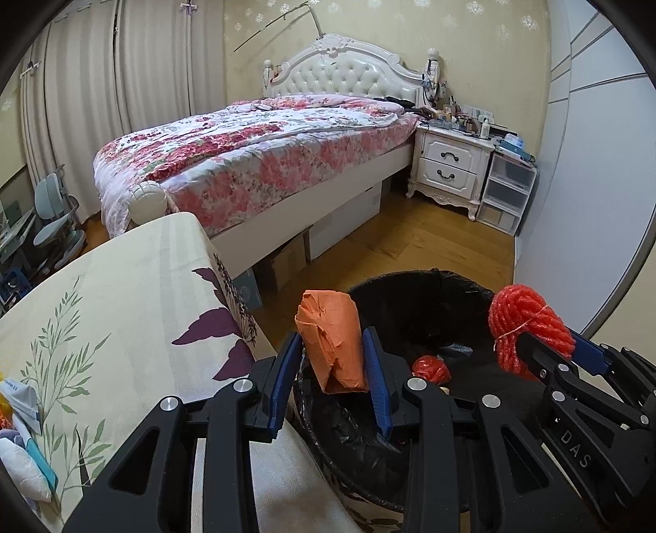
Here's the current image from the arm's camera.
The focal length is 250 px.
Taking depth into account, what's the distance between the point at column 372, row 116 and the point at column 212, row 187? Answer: 97.5 centimeters
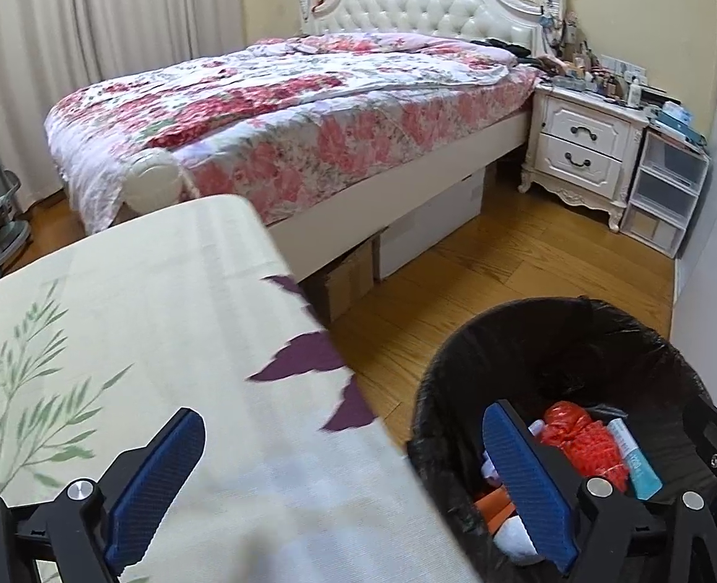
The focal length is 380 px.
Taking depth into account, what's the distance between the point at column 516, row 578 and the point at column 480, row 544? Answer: 4.0 centimeters
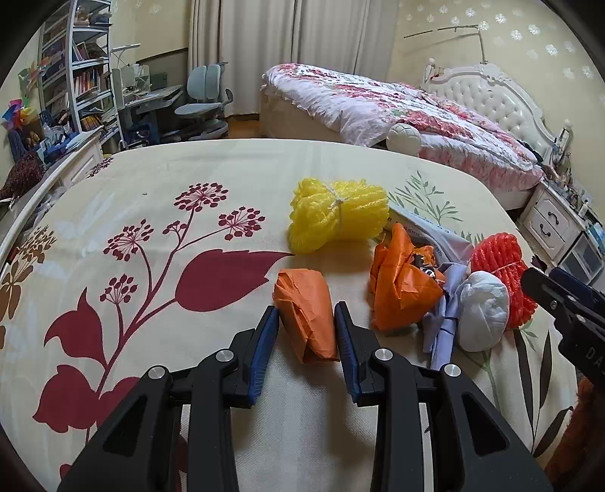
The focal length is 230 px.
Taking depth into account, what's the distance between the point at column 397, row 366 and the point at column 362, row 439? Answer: 5.8 centimeters
